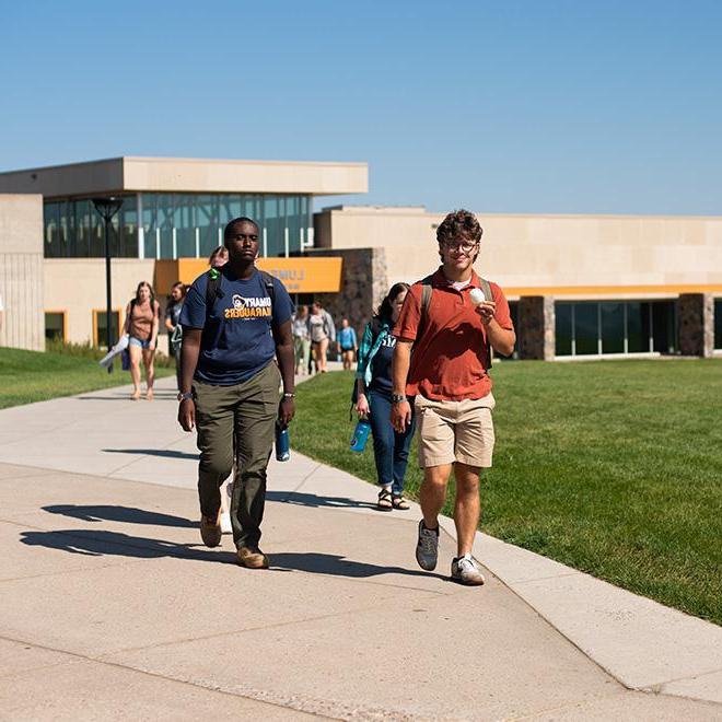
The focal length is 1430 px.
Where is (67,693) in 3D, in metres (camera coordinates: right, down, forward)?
(-1.18, 1.34, 5.78)

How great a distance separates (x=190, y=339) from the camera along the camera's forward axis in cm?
843

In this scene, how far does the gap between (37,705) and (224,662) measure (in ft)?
3.14

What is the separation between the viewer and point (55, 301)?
52.1m

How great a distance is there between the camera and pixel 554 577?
8.30m

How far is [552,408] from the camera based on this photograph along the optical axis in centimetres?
2178

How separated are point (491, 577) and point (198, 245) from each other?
51202 mm

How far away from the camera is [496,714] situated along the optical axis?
5.59 metres

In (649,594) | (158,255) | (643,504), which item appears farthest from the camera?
(158,255)

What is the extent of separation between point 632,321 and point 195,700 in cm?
5850

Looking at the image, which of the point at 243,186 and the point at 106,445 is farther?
the point at 243,186

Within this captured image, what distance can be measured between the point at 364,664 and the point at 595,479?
265 inches

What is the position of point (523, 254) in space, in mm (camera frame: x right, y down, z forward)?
(6754, -4434, 59594)

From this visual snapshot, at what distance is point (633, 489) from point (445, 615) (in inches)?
201

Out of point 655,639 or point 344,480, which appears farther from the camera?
point 344,480

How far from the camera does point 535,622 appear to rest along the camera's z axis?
716 centimetres

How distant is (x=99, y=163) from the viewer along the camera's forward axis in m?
58.4

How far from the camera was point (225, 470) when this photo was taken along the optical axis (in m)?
8.62

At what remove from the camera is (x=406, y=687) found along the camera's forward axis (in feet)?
19.5

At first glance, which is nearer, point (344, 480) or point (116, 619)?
point (116, 619)

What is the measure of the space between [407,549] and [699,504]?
299cm

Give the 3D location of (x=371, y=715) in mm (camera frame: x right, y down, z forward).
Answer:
(40, 1374, 5547)

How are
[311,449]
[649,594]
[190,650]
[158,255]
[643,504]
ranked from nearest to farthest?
[190,650], [649,594], [643,504], [311,449], [158,255]
